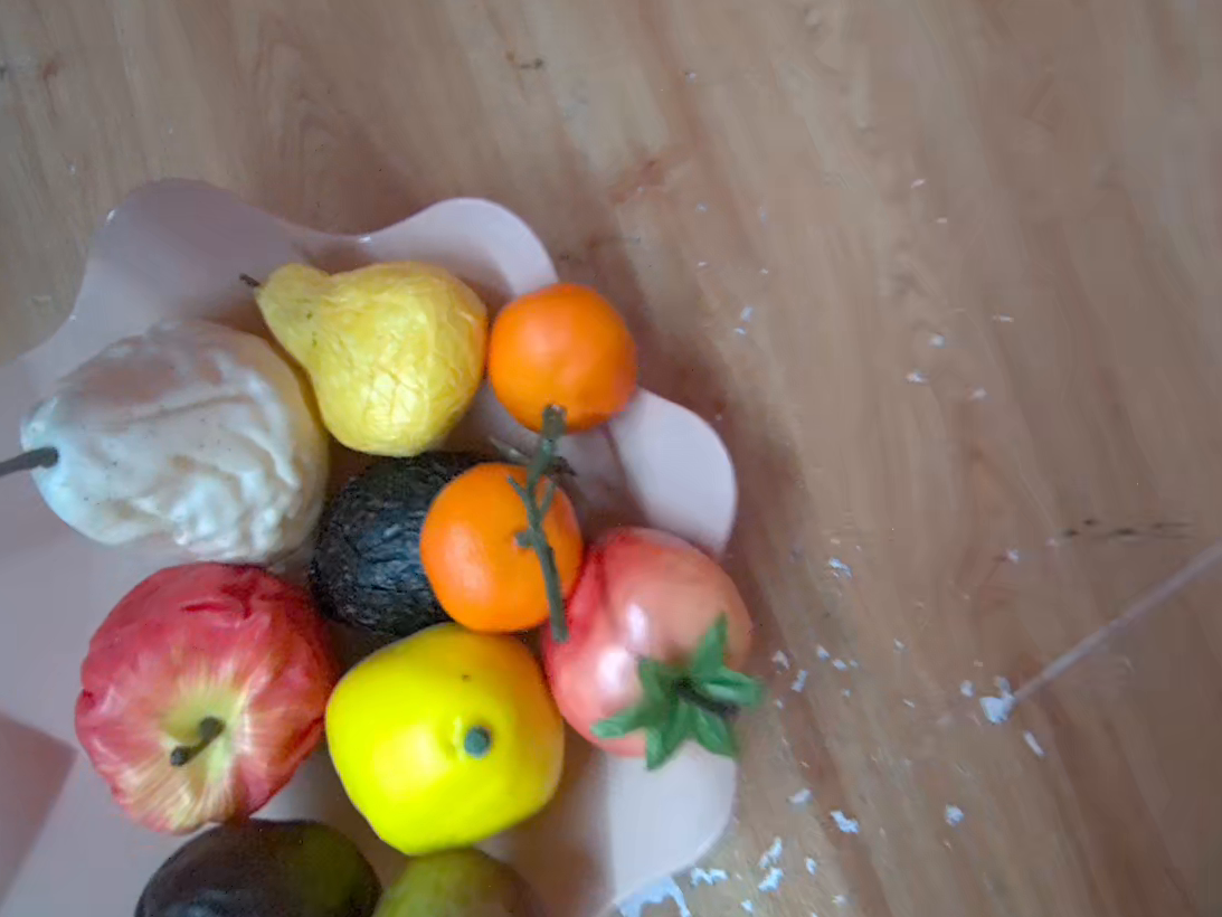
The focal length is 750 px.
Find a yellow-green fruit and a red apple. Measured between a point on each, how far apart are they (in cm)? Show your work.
Yellow-green fruit: at (381, 328), depth ~ 20.2 cm
Red apple: at (209, 668), depth ~ 20.0 cm
Offset in the image plane ~ 9.6 cm
Depth offset = 20.2 - 20.0 = 0.2 cm
Distance = sqrt(offset in the image plane**2 + depth offset**2) = sqrt(9.6**2 + 0.2**2) = 9.6 cm
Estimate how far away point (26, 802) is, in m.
0.225
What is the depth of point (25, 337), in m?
0.272
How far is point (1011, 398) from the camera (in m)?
0.316
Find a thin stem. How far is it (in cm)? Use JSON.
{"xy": [38, 457], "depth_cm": 16.9}
